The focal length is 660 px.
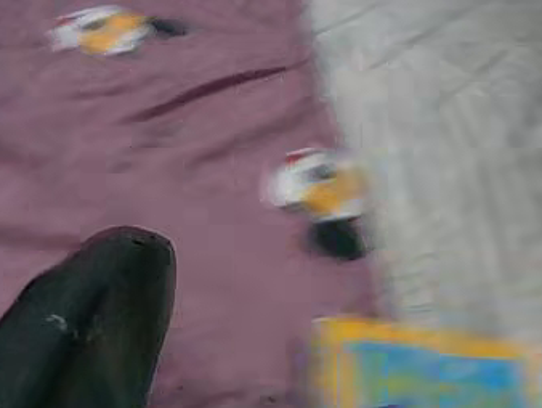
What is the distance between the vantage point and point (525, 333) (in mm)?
466

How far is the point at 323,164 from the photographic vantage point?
0.575m

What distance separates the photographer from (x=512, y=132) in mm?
655

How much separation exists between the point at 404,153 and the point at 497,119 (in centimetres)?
12.7

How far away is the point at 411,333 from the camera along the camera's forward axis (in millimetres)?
434

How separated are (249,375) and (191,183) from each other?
20.4cm

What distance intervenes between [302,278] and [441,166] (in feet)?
0.714

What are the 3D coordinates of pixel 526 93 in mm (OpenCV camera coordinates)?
(288, -124, 713)

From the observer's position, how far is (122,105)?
2.029ft

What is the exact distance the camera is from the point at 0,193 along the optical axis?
51.8 cm

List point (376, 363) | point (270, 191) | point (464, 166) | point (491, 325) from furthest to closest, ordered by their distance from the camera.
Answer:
1. point (464, 166)
2. point (270, 191)
3. point (491, 325)
4. point (376, 363)

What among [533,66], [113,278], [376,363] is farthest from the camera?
[533,66]

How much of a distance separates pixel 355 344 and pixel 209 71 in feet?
1.163

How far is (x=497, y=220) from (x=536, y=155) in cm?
11.8

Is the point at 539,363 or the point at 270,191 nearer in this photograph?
the point at 539,363

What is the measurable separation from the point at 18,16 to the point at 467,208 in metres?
0.517

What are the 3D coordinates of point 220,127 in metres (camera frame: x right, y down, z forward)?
(-0.043, -0.067, 0.596)

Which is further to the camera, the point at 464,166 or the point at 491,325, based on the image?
the point at 464,166

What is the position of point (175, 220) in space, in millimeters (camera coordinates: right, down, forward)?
(-71, 13, 507)

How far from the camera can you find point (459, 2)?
0.874 metres

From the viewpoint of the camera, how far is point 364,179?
59.1 centimetres

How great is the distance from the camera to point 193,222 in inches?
20.01

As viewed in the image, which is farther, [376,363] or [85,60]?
[85,60]
